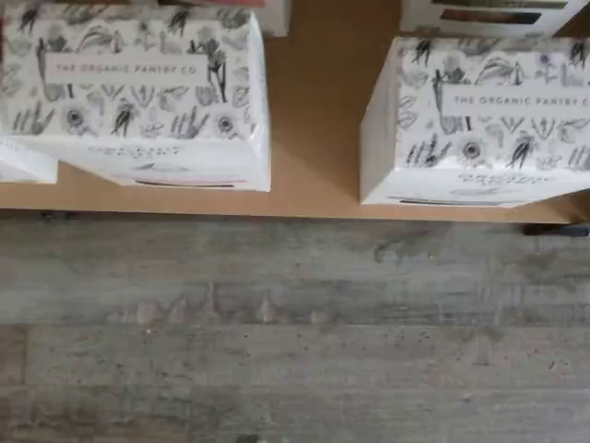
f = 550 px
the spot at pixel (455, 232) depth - 0.519 metres
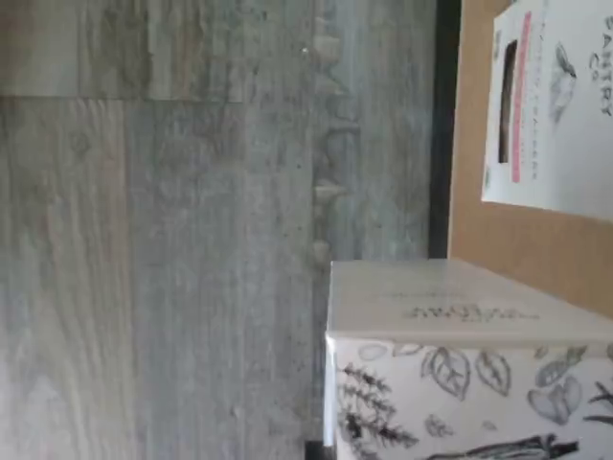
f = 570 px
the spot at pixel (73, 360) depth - 0.464 metres
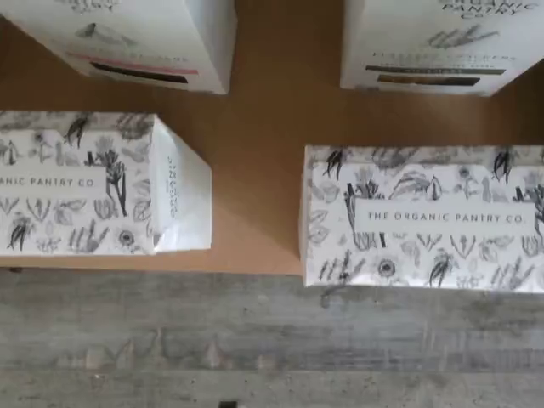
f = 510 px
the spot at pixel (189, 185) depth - 0.303 metres
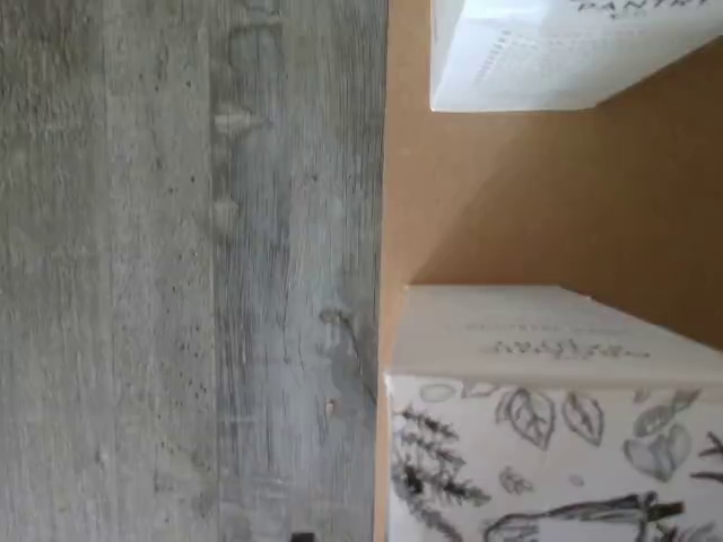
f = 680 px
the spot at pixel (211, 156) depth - 0.360 metres
